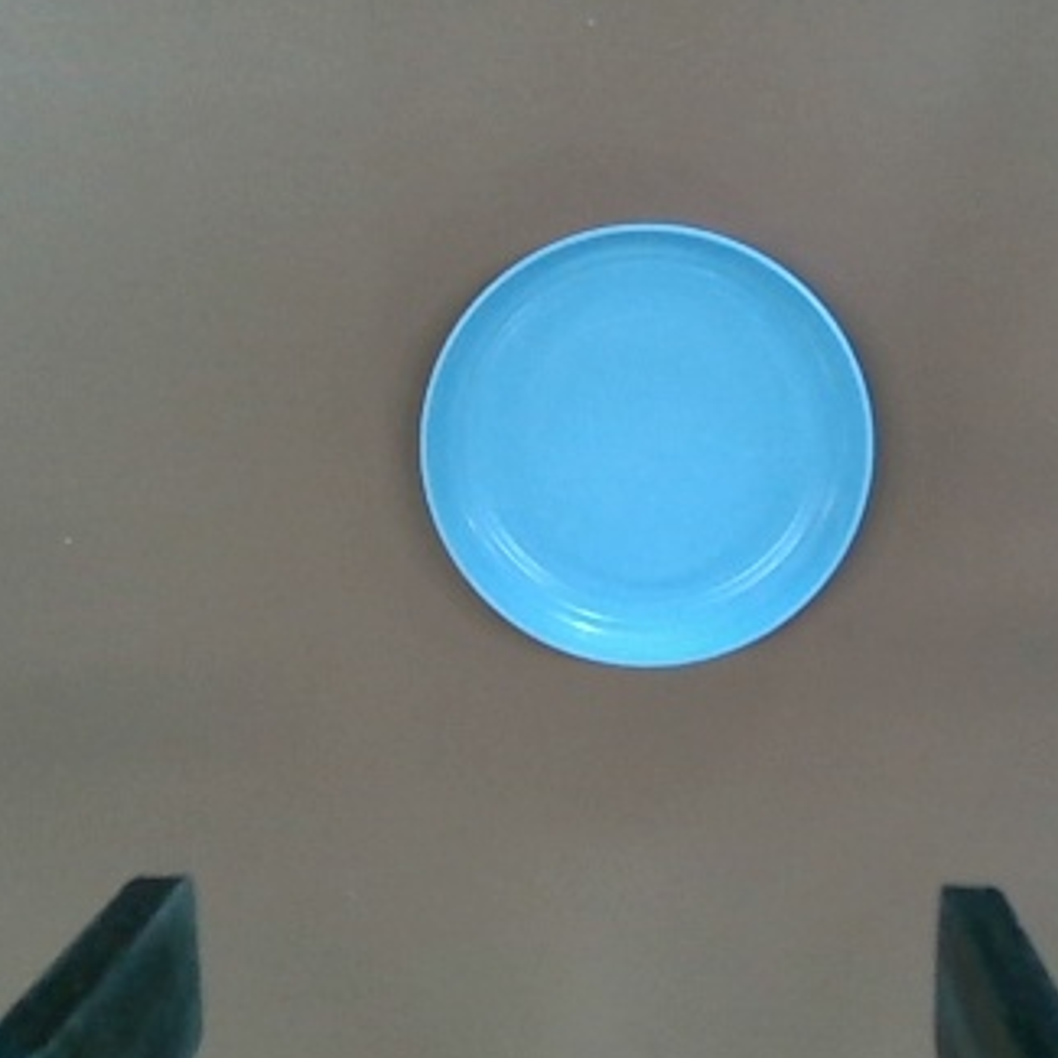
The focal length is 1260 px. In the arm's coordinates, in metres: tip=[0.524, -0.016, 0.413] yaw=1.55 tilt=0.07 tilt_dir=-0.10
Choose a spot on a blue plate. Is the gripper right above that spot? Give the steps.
Blue plate: pixel (649, 405)
Going straight down, the gripper lands at: (634, 415)
Error right in the picture ≈ 0.007 m
Error up in the picture ≈ 0.004 m
Picture right, in the arm's axes = (cos(yaw), sin(yaw)) = (cos(1.55), sin(1.55)) = (0.021, 1.000)
Picture up, in the arm's axes = (-sin(yaw), cos(yaw)) = (-1.000, 0.021)
Move = error right · picture right + error up · picture up = 0.007 · (0.021, 1.000) + 0.004 · (-1.000, 0.021) = (-0.004, 0.007) m
New position = tip + move = (0.524, -0.016) + (-0.004, 0.007) = (0.520, -0.009) m
Distance to move = √((-0.004)² + 0.007²) = 0.008 m
Lined up (within 0.02 m)? 0.008 < 0.02, so yes
